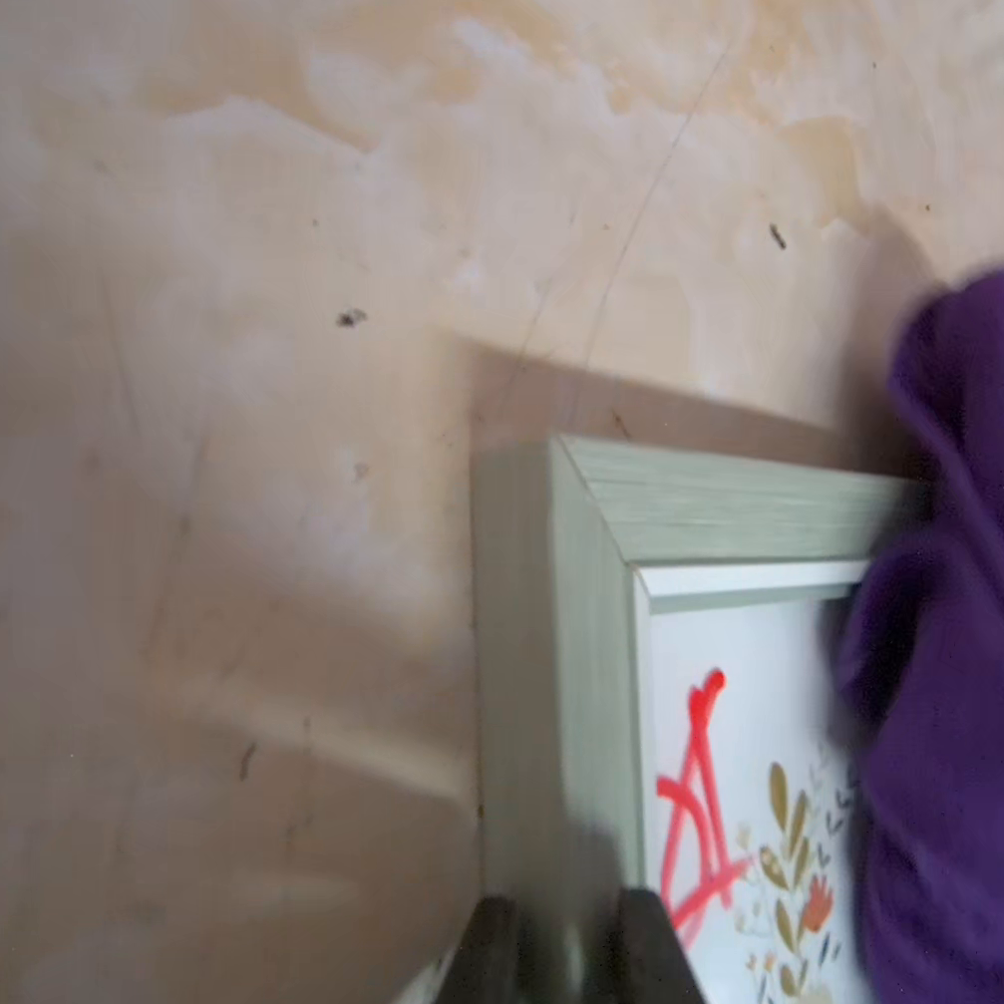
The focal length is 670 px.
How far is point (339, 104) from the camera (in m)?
0.090
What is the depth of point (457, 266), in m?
0.100
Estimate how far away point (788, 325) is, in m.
0.155
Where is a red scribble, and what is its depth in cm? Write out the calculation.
Position in the image: (720, 873)
Endpoints: (698, 688), (705, 911)
Size in the image = √((705 - 698)² + (911 - 688)²) = 223 px
Physical size ≈ 4.0 cm
Depth = focal length · physical size / size in the image = 670 · 4.0 / 223 = 12.0 cm
